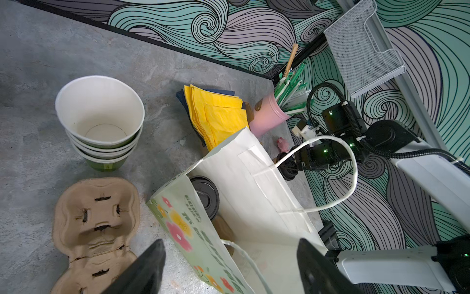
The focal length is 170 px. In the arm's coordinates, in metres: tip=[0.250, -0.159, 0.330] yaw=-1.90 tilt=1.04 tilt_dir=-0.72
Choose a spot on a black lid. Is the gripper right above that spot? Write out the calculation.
Black lid: pixel (204, 187)
Spot straight below the gripper: (142, 241)
Gap right in the image ≈ 0.070 m
Gap up in the image ≈ 0.085 m
Image right, in the arm's axes = (cos(yaw), sin(yaw)) = (cos(-1.90), sin(-1.90)) = (-0.323, -0.946)
Image up, in the arm's axes = (-sin(yaw), cos(yaw)) = (0.946, -0.323)
Move = gap right * image right + gap up * image up = 0.070 * (-0.323, -0.946) + 0.085 * (0.946, -0.323) = (0.058, -0.094) m
Target = tip + move = (0.250, -0.159) + (0.058, -0.094) = (0.308, -0.253) m
Length of the move = sqrt(0.058^2 + (-0.094)^2) = 0.110 m
Lined up (within 0.02 m)? 0.110 >= 0.02, so no
